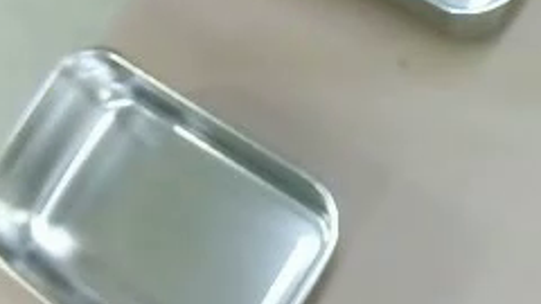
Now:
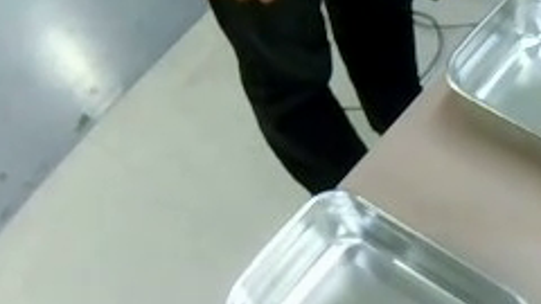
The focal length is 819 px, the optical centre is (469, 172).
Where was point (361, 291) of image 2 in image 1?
[140, 166]
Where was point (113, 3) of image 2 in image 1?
out of view
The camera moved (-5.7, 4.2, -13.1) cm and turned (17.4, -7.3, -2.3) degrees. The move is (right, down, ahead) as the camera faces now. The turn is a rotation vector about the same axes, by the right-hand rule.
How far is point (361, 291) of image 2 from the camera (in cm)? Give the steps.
Same point in image 1: (140, 166)
Lens distortion: too large to triangulate
Depth by eye ≈ 57.1 cm
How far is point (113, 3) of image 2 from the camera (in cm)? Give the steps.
Same point in image 1: out of view, so can't triangulate
Depth by eye ≈ 207.5 cm
